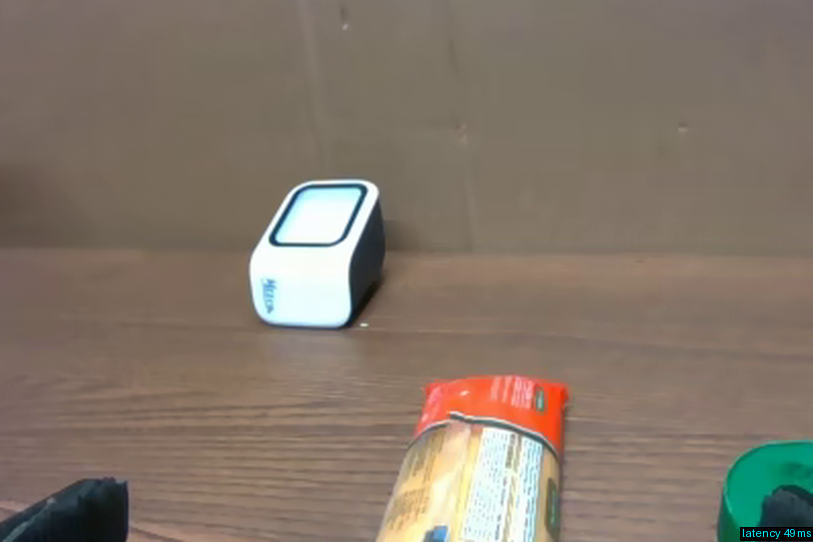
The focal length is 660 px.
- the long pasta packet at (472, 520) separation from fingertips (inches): 8.3
